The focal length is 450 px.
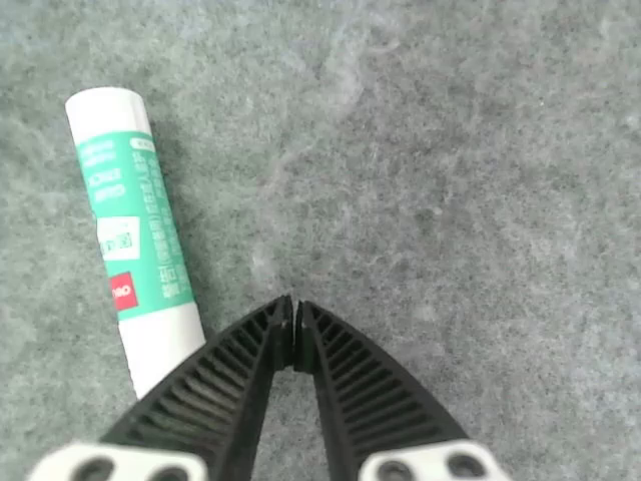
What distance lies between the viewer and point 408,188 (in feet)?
0.47

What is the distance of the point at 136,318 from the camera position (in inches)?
4.47

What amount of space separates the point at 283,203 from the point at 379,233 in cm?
3.1

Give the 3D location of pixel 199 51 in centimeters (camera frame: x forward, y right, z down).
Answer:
(13.8, -4.0, -5.8)

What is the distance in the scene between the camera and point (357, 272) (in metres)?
0.14

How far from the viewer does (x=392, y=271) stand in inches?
5.51

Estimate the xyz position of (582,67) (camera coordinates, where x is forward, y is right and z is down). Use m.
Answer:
(0.152, 0.084, -0.058)

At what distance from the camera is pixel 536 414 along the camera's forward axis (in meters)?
0.14

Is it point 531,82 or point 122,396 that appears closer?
point 122,396

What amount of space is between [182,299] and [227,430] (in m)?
0.05

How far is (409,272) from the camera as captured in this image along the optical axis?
14.0 centimetres

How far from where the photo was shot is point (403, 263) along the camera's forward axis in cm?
14.0

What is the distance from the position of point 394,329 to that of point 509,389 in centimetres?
4.1

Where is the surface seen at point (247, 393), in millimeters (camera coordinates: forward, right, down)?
(91, -17, 31)

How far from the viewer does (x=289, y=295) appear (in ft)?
0.44

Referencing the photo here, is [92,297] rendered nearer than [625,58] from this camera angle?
Yes

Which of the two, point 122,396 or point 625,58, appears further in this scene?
point 625,58

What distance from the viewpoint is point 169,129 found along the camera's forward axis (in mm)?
135

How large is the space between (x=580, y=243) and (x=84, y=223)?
0.503 ft

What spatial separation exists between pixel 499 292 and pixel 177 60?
0.12 m
